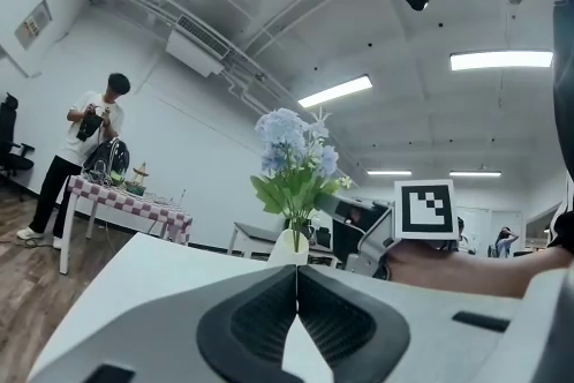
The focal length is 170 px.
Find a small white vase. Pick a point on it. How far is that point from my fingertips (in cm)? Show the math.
Where the fingertips would meet: at (309, 263), depth ≈ 11.0 cm
Small white vase: at (288, 247), depth ≈ 27.2 cm
Ahead = object depth − fingertip depth = 27.2 − 11.0 = 16.2 cm
Right of the fingertips ≈ -2.2 cm
Down from the fingertips ≈ 5.1 cm
Distance = √(ahead² + right² + down²) = √(16.2² + (-2.2)² + 5.1²) = 17.1 cm
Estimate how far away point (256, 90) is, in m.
3.161
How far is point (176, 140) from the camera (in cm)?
240.3
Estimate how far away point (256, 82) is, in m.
3.020
